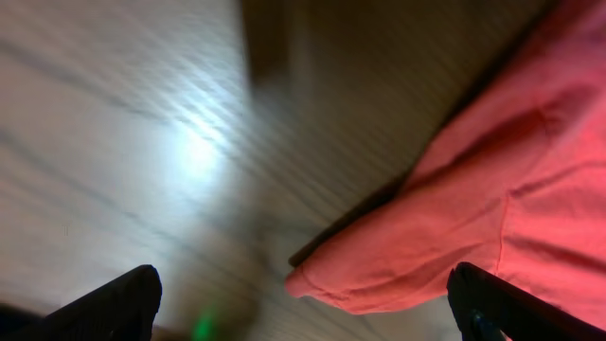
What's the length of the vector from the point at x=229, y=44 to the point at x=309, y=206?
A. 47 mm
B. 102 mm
B
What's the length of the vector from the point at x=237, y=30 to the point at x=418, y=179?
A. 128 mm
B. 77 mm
A
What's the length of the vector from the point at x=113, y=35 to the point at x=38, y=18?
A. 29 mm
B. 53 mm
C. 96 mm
A
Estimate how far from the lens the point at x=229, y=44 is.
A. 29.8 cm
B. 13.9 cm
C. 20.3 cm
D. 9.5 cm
B
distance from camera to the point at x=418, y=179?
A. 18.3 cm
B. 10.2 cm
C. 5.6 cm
A
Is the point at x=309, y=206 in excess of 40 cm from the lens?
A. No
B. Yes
A
